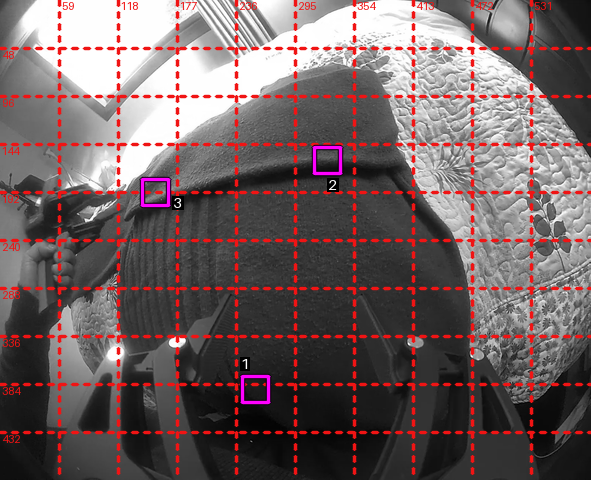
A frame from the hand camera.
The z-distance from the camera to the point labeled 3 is 260 millimetres.
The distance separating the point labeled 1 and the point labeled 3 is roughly 272 millimetres.
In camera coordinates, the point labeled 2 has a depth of 203 millimetres.
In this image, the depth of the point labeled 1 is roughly 173 millimetres.
